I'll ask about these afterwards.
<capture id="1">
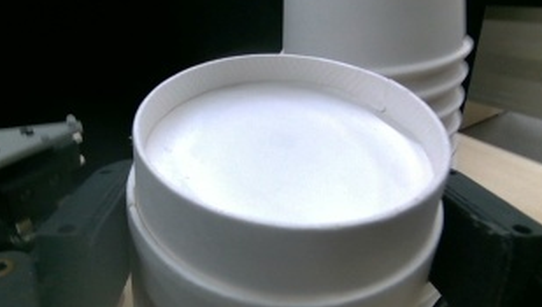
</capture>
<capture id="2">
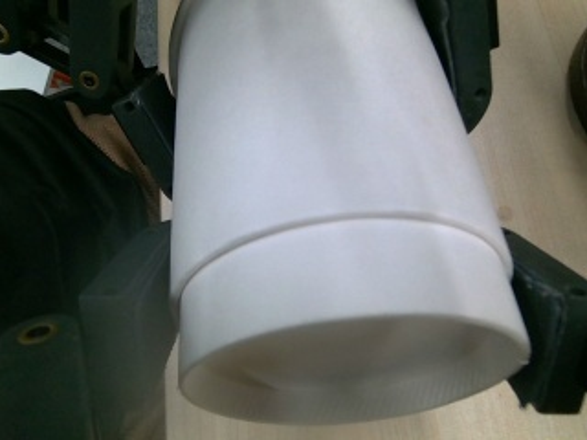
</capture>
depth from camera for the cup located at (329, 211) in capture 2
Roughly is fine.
6 centimetres

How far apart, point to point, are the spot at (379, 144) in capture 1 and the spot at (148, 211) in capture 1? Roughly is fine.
5 centimetres

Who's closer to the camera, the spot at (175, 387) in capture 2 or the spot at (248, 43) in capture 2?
the spot at (248, 43) in capture 2

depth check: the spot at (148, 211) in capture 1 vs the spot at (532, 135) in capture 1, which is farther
the spot at (532, 135) in capture 1

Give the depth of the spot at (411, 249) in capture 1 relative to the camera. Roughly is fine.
7 centimetres

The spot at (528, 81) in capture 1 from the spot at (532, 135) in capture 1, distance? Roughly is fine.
50 centimetres

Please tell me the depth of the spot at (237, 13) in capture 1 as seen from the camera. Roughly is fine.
128 centimetres

